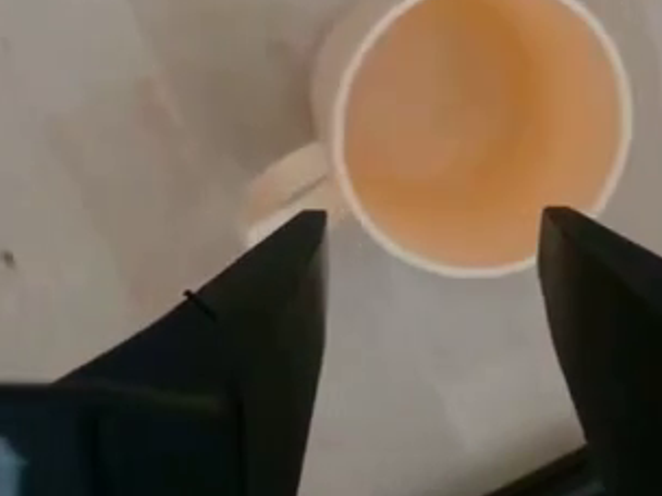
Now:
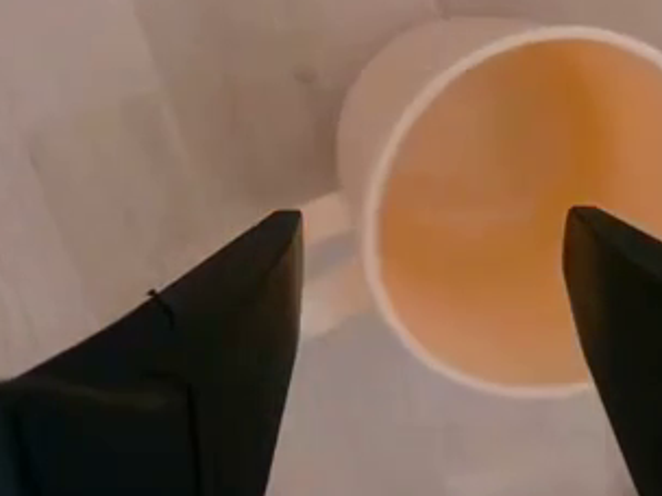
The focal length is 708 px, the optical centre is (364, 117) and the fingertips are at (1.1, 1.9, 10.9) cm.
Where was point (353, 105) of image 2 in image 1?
[320, 67]
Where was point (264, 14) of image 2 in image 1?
out of view
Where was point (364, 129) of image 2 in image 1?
[327, 84]
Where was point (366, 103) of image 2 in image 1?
[331, 60]
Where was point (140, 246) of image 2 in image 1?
[154, 210]
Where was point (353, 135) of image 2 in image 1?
[322, 91]
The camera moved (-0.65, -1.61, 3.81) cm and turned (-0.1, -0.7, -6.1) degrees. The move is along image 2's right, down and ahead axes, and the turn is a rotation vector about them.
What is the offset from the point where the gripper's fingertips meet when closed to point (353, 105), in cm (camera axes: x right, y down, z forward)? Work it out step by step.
Match in image 1: (320, 67)
Lens distortion: small
Corrected for the turn = (320, 67) rotated by (0.1, 0.7, 6.1) degrees = (334, 62)
Parallax in y = 62 - 105 = -43 px
Pixels from centre = 62 - 117 = -55 px
Depth = (focal length * move down - pixels from centre * move ahead) / parallax = (708 * (-1.61) - (-55) * 3.81) / (-43) = (-1139.88 - (-209.55)) / (-43) = -930.33 / (-43) = 21.6 cm
Right of the camera = (x - centre x) * depth / focal length = (353 - 364) * 21.6 / 708 = -0.3 cm
Down from the camera = (y - centre y) * depth / focal length = (105 - 117) * 21.6 / 708 = -0.4 cm
Offset = (right, down, depth) - fingertips = (-0.3, -0.4, 21.6) - (1.1, 1.9, 10.9) = (-1.4, -2.3, 10.7) cm
Between the fingers? no
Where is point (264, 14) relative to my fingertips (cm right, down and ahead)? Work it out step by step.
Match in image 1: out of view, so can't triangulate
Depth ≈ 22.4 cm
Right of the camera = (x - centre x) * depth / focal length = (264 - 364) * 22.4 / 708 = -3.2 cm
Down from the camera = (y - centre y) * depth / focal length = (14 - 117) * 22.4 / 708 = -3.3 cm
Offset = (right, down, depth) - fingertips = (-3.2, -3.3, 22.4) - (1.1, 1.9, 10.9) = (-4.3, -5.2, 11.5) cm
Between the fingers? no
